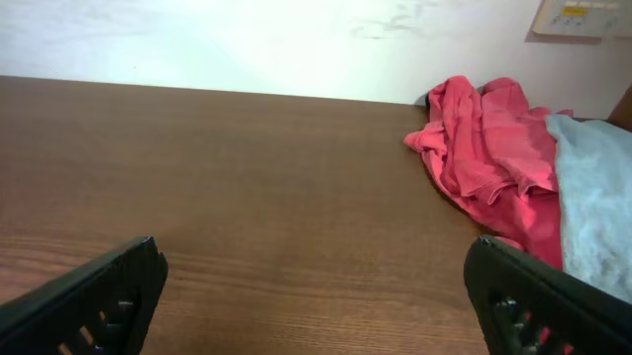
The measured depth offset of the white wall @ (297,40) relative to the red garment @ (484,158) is 16.9 centimetres.
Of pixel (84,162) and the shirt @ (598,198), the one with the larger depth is pixel (84,162).
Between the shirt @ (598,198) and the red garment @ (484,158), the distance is 11.4 centimetres.
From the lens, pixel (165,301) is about 26.5 centimetres away.
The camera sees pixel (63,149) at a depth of 43.9 centimetres.
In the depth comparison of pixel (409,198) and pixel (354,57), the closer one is pixel (409,198).
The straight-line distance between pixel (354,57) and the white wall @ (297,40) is 10.4 centimetres.
